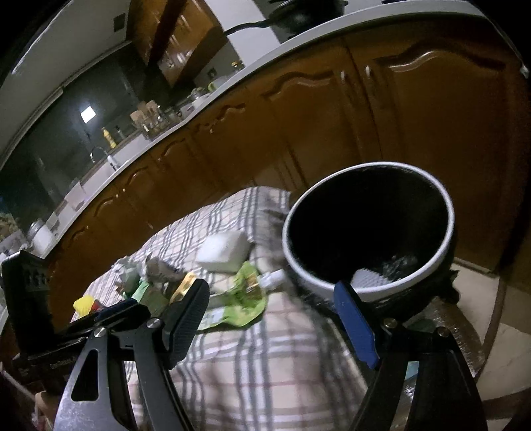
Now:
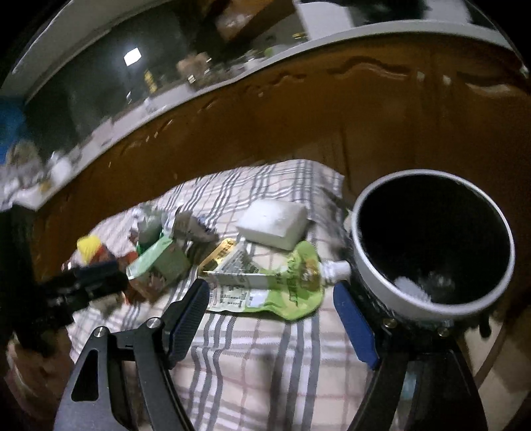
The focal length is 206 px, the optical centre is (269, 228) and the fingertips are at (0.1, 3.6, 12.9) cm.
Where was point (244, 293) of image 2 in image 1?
[208, 313]
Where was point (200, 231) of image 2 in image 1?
[170, 272]
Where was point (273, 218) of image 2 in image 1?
[220, 248]
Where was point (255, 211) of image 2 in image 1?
[207, 246]
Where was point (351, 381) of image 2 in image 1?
[300, 368]
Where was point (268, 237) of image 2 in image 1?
[219, 265]
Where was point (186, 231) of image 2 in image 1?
[157, 274]
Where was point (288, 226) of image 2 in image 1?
[231, 252]
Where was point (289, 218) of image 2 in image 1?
[230, 245]
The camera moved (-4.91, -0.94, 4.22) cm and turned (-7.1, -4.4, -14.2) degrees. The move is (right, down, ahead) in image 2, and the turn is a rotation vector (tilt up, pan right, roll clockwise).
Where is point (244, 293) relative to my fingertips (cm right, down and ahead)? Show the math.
In image 1: (208, 313)
Lens distortion: too large to triangulate
Depth by eye ≈ 18.9 cm
Right of the camera ≈ -2.4 cm
Down from the camera ≈ 6.2 cm
Offset = (right, down, depth) − fingertips = (-2.4, 6.2, 18.9) − (0.1, 3.6, 12.9) = (-2.5, 2.6, 6.0) cm
Between the fingers? no
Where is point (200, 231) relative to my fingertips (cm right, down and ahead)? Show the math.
In image 1: (170, 272)
Lens distortion: too large to triangulate
Depth by eye ≈ 26.5 cm
Right of the camera ≈ -9.2 cm
Down from the camera ≈ 0.4 cm
Offset = (right, down, depth) − fingertips = (-9.2, 0.4, 26.5) − (0.1, 3.6, 12.9) = (-9.3, -3.2, 13.6) cm
Between the fingers? no
